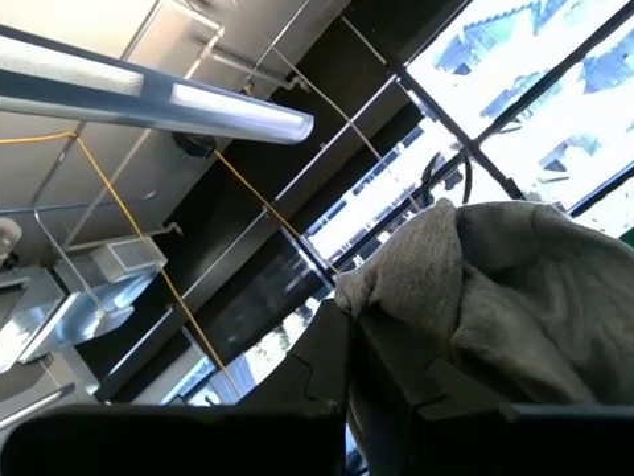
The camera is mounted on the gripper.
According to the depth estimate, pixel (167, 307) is 3.90 m from the camera.
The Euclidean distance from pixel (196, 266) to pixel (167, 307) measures 0.52 m.
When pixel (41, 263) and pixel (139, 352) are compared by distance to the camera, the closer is pixel (41, 263).
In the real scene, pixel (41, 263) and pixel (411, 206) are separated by 2.72 m, point to point.
